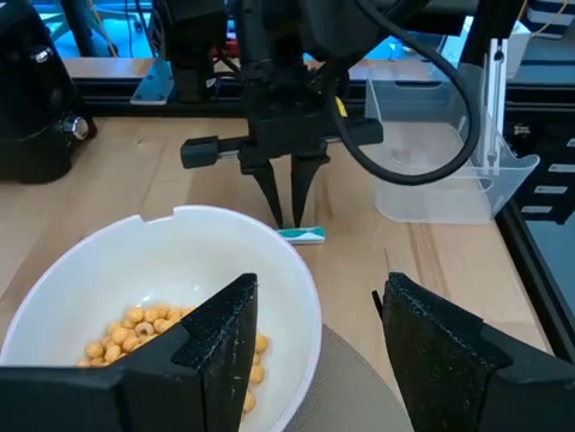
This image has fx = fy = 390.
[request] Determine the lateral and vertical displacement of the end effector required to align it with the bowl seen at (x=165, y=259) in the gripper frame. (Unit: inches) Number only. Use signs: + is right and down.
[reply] [-3.9, 3.0]
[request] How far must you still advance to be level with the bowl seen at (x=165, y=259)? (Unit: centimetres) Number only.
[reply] 17.5
